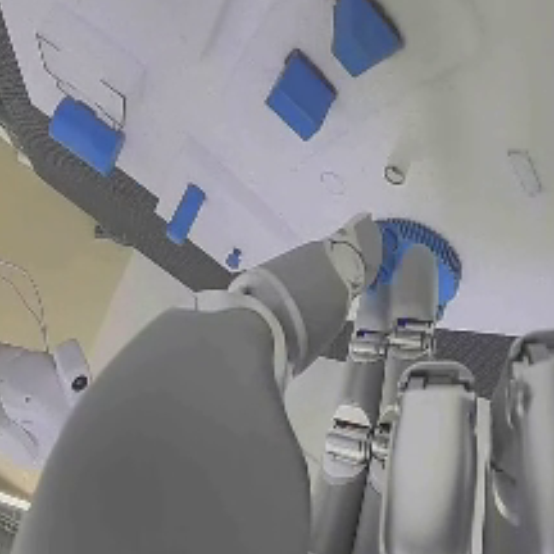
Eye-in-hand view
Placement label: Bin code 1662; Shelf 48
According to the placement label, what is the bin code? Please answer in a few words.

Bin code 1662

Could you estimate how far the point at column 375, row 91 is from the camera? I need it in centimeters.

12.5

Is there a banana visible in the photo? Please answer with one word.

No

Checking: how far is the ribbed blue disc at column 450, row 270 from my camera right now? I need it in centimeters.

17.4

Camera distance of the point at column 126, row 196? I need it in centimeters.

45.6

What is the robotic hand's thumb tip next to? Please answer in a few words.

The blue ridged disc

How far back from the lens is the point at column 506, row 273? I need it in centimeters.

16.4

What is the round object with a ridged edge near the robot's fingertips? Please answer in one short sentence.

It is a blue gear.

